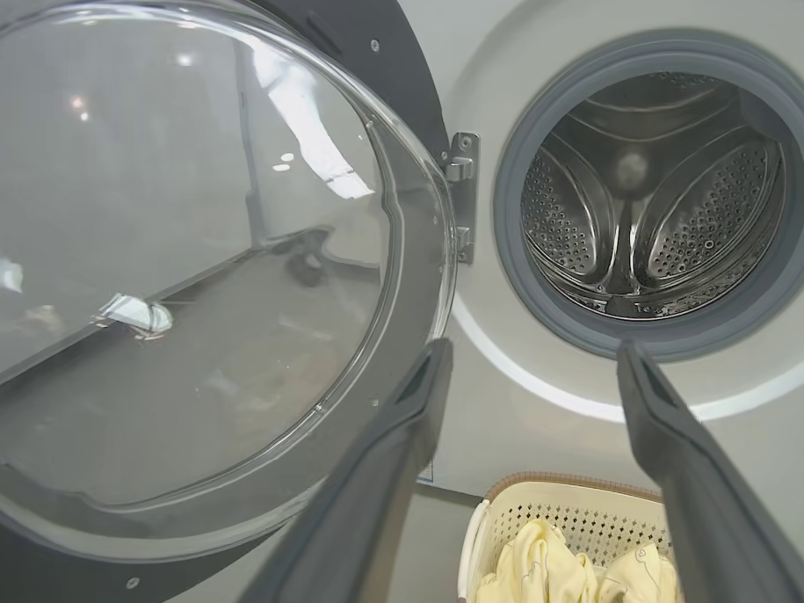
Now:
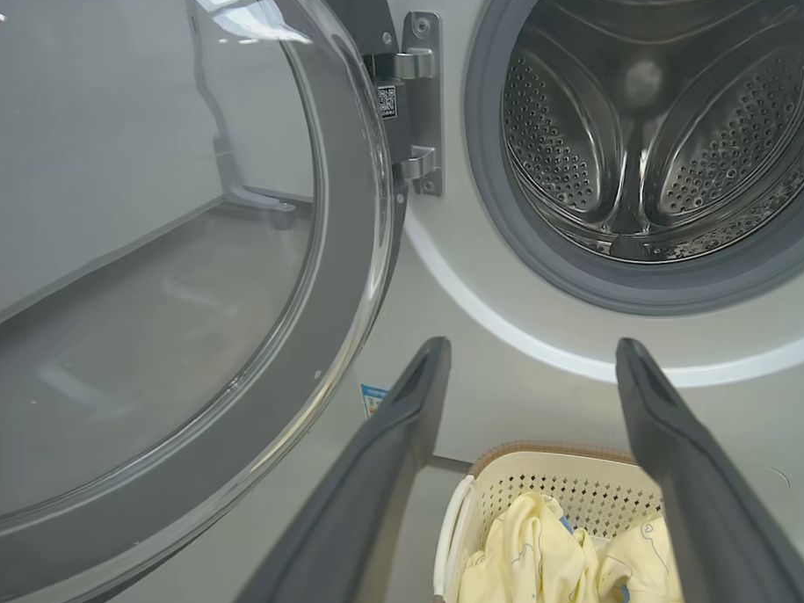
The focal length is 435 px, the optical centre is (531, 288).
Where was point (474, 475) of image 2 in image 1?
[489, 500]
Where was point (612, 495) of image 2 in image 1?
[609, 524]
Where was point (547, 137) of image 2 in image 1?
[551, 211]
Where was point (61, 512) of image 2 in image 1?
[205, 494]
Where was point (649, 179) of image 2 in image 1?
[639, 248]
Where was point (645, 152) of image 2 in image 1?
[634, 226]
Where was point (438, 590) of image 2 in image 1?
[461, 593]
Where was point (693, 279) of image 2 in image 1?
[674, 333]
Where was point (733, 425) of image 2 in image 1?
hidden
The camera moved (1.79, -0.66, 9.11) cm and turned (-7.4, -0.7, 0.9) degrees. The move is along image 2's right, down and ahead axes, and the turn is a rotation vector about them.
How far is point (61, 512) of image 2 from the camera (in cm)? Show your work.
Same point in image 1: (205, 494)
Lens distortion: too large to triangulate
Estimated depth ~ 18.2 cm
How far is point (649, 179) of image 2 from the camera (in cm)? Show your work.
Same point in image 1: (639, 248)
Lens distortion: small
Corrected for the turn = (639, 248) rotated by (7.4, 0.7, -0.9) degrees = (646, 188)
Shift in y = 188 - 179 = 9 px, too small to triangulate
Estimated depth ~ 67.3 cm
